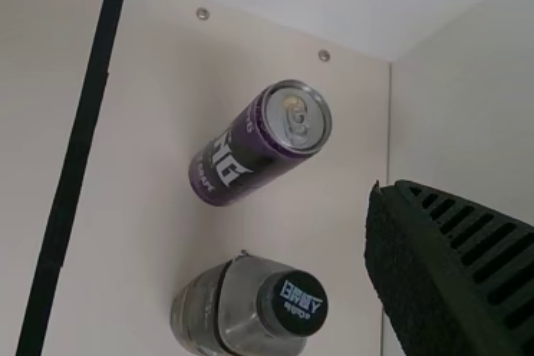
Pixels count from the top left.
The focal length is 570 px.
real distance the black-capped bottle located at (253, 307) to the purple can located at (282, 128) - 4.7 in
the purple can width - 2.0 in
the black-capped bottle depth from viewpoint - 13.4 in
